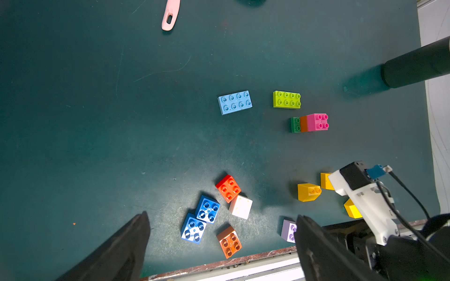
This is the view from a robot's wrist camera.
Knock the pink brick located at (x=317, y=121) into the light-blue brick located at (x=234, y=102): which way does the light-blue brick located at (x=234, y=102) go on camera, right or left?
left

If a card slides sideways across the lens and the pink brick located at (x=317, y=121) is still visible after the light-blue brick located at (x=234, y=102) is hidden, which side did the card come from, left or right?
left

